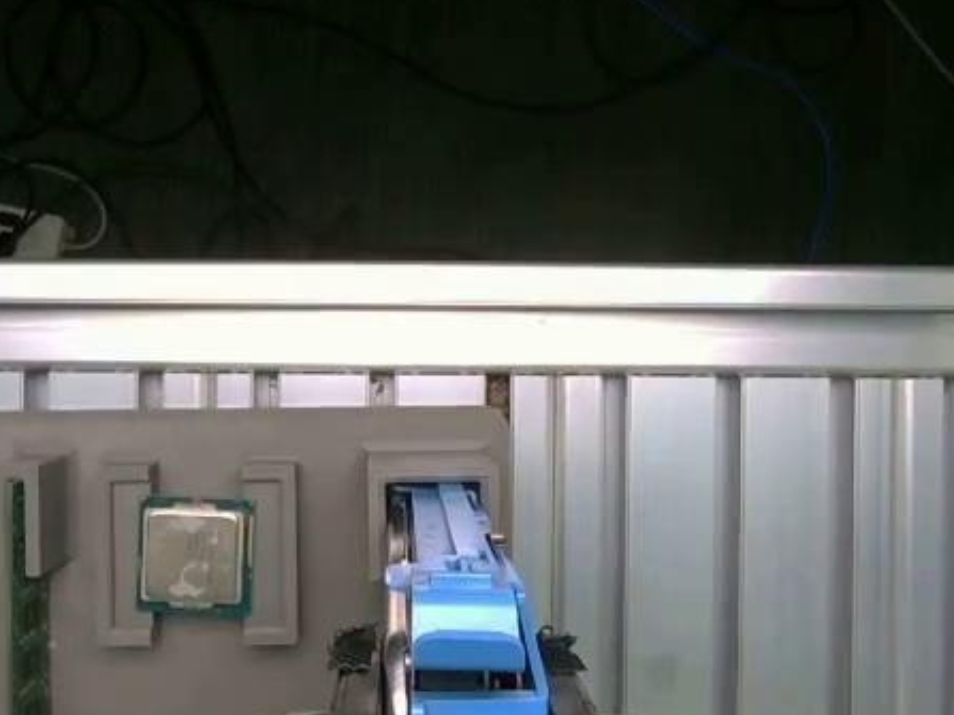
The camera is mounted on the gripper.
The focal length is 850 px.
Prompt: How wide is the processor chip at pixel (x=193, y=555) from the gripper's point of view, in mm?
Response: about 37 millimetres

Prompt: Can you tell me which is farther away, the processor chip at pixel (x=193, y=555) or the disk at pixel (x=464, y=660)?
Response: the processor chip

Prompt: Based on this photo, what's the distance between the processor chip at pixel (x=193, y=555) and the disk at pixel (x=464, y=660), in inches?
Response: about 6.1 inches

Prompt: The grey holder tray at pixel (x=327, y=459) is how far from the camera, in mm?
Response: about 281 millimetres

